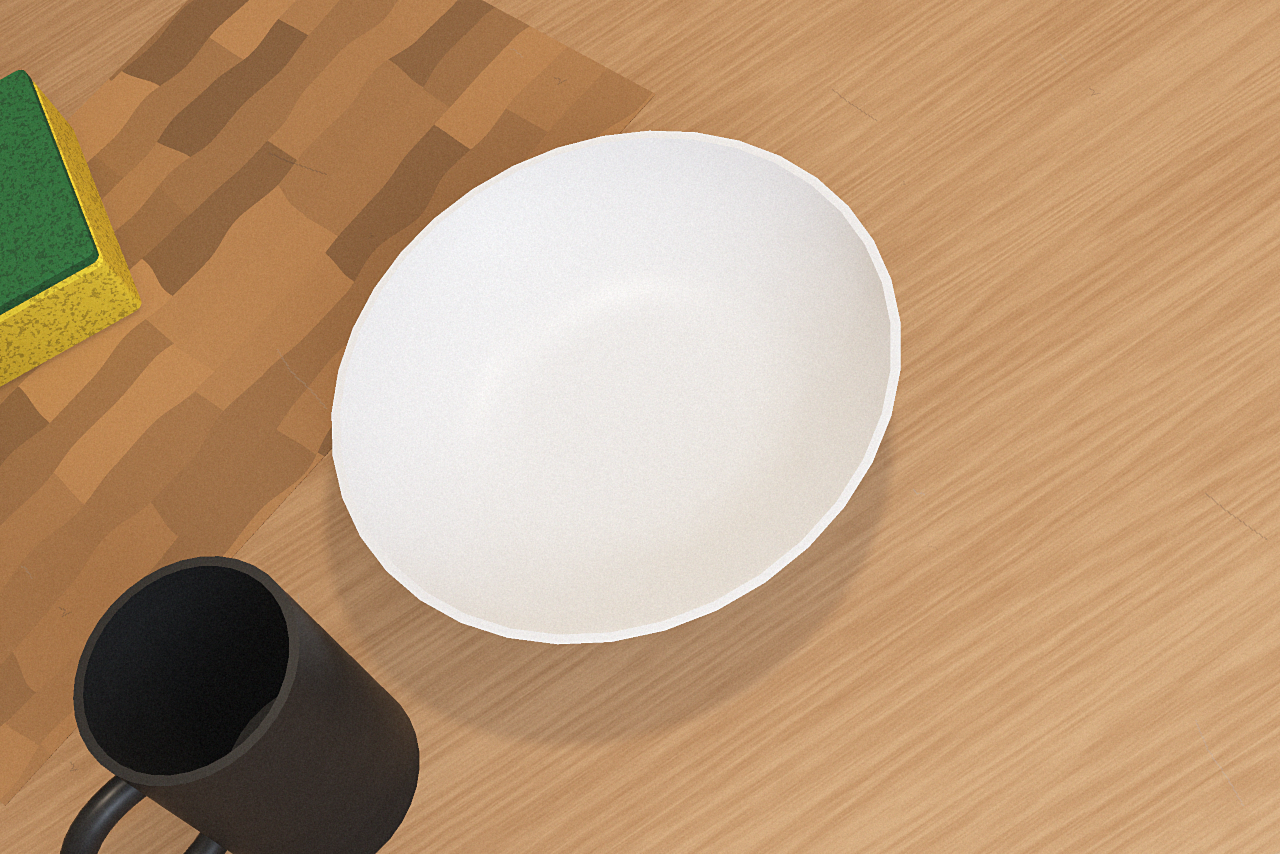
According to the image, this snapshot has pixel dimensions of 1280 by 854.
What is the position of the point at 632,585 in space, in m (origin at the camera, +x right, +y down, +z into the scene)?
(-0.002, 0.049, 0.600)

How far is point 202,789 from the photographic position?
0.517 metres

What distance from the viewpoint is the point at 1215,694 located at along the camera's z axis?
54.6 cm

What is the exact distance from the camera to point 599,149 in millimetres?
652

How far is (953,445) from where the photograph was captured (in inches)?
23.83

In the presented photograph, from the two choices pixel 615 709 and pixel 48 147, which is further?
pixel 48 147

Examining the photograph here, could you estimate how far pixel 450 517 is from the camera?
2.048ft

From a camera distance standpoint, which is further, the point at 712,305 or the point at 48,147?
the point at 48,147

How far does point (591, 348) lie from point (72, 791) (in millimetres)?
224

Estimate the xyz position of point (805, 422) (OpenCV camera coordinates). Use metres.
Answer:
(0.053, -0.001, 0.614)

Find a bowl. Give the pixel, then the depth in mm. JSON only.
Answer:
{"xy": [616, 387], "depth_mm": 644}

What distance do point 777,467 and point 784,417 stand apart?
1.9cm

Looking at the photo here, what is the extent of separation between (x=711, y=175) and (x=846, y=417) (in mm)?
102

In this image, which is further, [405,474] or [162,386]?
[162,386]

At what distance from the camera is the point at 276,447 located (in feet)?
2.209

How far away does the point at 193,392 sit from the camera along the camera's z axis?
69.5cm

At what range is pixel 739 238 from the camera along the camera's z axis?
0.645 meters

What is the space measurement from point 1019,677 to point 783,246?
164 millimetres
